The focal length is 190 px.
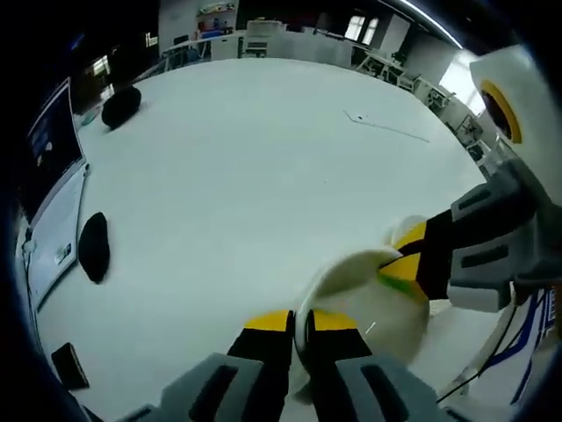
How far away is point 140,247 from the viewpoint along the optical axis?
0.168m

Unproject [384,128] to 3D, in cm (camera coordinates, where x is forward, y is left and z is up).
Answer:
(37.9, -22.0, 24.1)

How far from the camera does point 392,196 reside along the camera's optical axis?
0.270 meters

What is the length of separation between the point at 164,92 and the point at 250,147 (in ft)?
1.466

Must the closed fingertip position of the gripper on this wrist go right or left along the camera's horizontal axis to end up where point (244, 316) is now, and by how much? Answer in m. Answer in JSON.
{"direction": "left", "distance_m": 0.048}

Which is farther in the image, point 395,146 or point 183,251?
point 395,146

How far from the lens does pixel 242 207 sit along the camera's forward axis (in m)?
0.217

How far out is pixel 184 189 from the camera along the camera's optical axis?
8.43 inches

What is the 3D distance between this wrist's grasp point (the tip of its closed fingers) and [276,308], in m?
0.060

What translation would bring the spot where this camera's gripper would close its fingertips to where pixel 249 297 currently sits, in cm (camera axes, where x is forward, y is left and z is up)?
(4.8, 4.3, -2.1)

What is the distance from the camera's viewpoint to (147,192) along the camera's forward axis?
20.2 cm

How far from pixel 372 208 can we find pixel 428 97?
14.864ft

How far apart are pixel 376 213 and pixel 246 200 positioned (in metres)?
0.178

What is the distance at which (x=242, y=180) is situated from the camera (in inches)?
9.20

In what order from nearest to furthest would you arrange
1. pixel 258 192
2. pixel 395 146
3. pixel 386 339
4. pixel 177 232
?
pixel 386 339 < pixel 177 232 < pixel 258 192 < pixel 395 146

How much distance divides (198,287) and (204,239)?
2.15 inches

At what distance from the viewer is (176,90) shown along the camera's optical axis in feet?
1.158

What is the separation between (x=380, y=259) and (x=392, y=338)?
64 millimetres

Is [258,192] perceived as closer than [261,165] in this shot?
Yes

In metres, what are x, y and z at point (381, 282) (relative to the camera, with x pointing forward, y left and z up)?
(0.122, -0.063, -0.042)

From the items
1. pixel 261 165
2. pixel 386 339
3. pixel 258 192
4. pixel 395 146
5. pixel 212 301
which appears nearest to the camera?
pixel 386 339

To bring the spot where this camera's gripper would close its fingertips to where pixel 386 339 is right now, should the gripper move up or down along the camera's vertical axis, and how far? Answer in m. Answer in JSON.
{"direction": "down", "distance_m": 0.035}

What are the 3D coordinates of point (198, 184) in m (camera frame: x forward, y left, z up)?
(0.221, 0.130, 0.056)

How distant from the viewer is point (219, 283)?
173 millimetres

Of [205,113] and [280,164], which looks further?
[205,113]

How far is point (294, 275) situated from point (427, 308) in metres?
0.134

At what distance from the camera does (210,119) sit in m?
0.290
